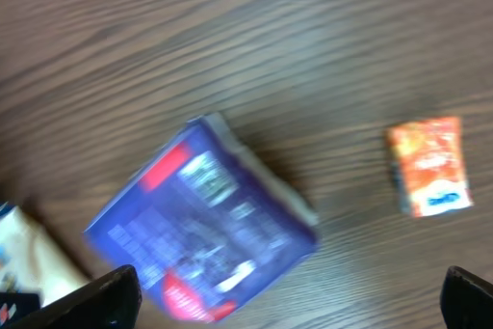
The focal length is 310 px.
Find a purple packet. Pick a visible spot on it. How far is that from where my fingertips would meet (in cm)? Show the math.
Where the fingertips would meet: at (288, 283), depth: about 9.5 cm
Purple packet: at (205, 222), depth: about 19.2 cm
Ahead = object depth - fingertip depth = 19.2 - 9.5 = 9.7 cm
Right of the fingertips: about -5.1 cm
Down from the fingertips: about -0.2 cm
Total distance = sqrt(ahead^2 + right^2 + down^2) = sqrt(9.7^2 + (-5.1)^2 + (-0.2)^2) = 11.0 cm
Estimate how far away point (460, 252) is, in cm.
28.4
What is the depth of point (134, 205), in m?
0.195
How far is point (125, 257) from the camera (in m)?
0.203
